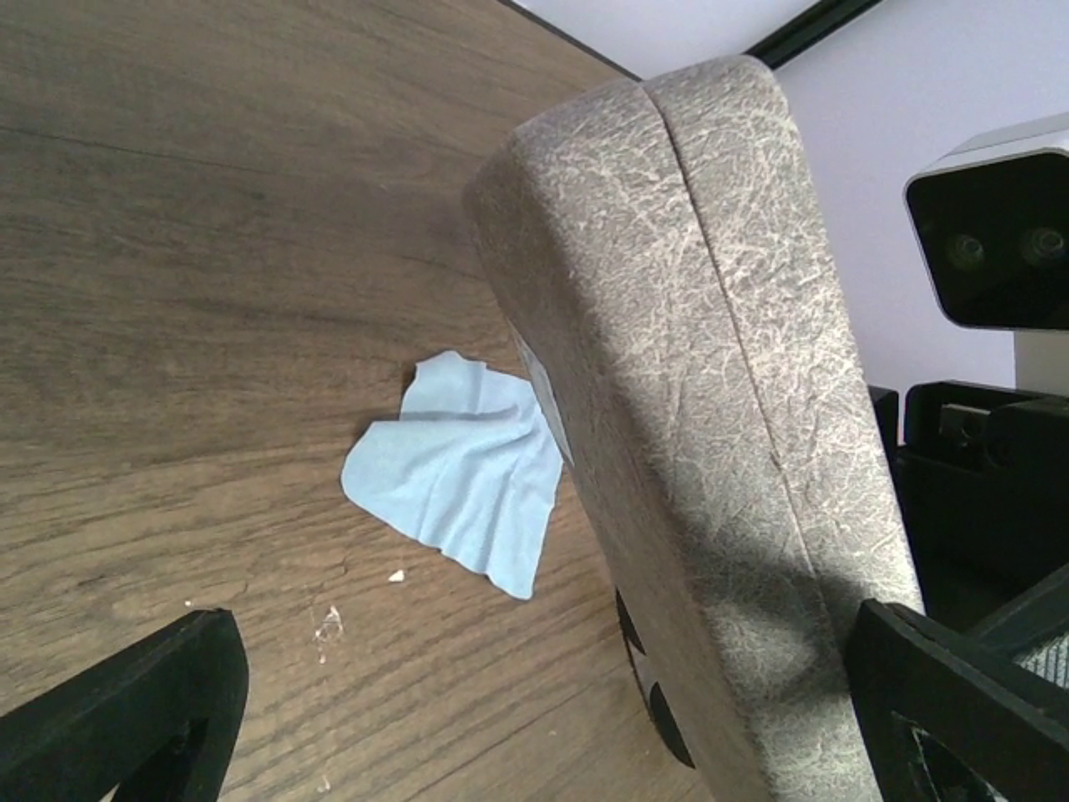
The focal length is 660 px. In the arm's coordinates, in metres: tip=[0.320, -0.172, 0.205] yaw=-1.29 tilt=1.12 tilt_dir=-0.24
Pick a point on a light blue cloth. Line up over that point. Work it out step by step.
Light blue cloth: pixel (461, 475)
Where the gripper would land: (127, 696)
Error right in the picture ~ 0.138 m
Error up in the picture ~ 0.115 m
Picture right, in the arm's axes = (cos(yaw), sin(yaw)) = (cos(-1.29), sin(-1.29)) = (0.277, -0.961)
Picture up, in the arm's axes = (-sin(yaw), cos(yaw)) = (0.961, 0.277)
Move = error right * picture right + error up * picture up = 0.138 * (0.277, -0.961) + 0.115 * (0.961, 0.277) = (0.149, -0.101) m
Target = tip + move = (0.320, -0.172) + (0.149, -0.101) = (0.469, -0.273) m
Length of the move = sqrt(0.149**2 + (-0.101)**2) = 0.180 m
Lined up already (within 0.02 m)? 0.180 >= 0.02, so no
